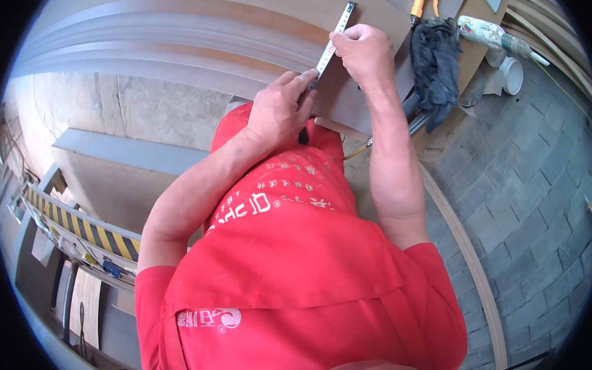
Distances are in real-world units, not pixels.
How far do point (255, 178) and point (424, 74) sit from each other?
1.274ft

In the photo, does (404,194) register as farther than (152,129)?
No

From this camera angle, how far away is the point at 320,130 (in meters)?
0.47

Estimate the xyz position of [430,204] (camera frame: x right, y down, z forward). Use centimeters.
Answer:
(134.8, 20.5, 170.3)

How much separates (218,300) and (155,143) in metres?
1.75

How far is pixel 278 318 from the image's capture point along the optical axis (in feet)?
0.49

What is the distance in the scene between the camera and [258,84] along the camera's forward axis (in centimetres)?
35.4

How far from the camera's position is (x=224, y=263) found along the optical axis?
0.19m

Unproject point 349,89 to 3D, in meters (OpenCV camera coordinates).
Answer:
(0.114, -0.206, 0.392)

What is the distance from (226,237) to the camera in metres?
0.23

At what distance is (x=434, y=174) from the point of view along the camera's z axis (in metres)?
1.69

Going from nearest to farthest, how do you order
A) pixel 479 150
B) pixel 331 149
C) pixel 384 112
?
pixel 384 112
pixel 331 149
pixel 479 150

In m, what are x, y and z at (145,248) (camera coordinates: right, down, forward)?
(-0.231, 0.099, 0.237)

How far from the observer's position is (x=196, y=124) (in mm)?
1330

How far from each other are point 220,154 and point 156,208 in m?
0.14

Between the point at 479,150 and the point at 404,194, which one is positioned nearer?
the point at 404,194

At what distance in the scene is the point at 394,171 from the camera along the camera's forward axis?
0.29 meters

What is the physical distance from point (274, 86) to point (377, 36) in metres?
0.17

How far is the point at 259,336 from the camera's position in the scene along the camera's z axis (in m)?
0.13

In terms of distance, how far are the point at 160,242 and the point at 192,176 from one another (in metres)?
0.11

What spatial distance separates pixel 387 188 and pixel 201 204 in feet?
0.98

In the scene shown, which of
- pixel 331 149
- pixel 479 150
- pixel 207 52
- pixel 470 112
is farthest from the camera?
pixel 479 150
